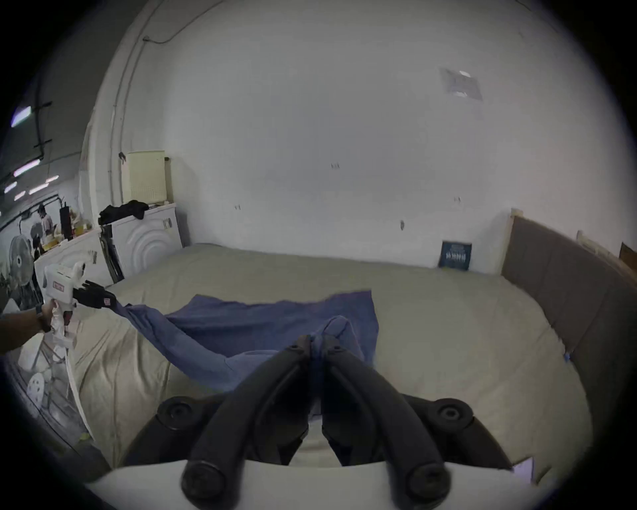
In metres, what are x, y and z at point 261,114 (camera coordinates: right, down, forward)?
(-0.323, -0.803, 0.850)

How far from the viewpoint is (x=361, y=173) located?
824mm

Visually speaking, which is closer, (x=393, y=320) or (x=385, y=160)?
(x=393, y=320)

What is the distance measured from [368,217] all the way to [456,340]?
0.67m

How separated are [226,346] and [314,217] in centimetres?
74.4

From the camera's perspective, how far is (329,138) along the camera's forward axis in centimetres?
80.6

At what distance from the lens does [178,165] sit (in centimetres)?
116.6

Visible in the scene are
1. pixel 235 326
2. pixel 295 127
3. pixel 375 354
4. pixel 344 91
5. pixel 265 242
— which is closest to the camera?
pixel 375 354

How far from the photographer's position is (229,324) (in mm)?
468

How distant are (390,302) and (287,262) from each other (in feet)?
1.72

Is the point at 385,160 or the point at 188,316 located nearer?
the point at 188,316

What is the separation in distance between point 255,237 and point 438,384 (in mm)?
1135

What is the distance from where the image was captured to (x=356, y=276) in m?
0.75

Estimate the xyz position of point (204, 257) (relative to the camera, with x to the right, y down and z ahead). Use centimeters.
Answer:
(-68.2, 1.0, 100.2)

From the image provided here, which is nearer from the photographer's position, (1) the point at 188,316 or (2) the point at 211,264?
(1) the point at 188,316

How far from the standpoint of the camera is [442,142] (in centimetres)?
64.4

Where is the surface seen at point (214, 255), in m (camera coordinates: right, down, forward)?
(-0.626, 0.002, 1.023)

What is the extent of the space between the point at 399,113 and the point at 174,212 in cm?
160.5

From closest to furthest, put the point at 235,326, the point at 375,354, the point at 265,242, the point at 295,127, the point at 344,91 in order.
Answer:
the point at 375,354 < the point at 235,326 < the point at 344,91 < the point at 295,127 < the point at 265,242

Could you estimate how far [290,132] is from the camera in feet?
2.79

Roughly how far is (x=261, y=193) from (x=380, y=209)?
0.66 m

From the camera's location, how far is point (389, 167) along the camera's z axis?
774 mm

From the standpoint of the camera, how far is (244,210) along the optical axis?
109.7 centimetres
